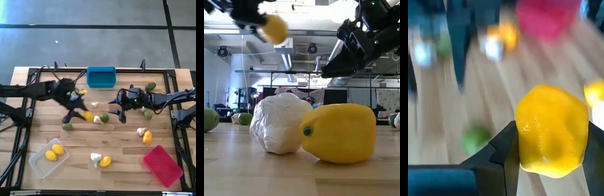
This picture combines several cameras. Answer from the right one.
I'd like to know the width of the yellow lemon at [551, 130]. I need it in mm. 36 mm
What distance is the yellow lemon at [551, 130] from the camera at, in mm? 87 mm
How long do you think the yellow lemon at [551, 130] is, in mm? 50 mm
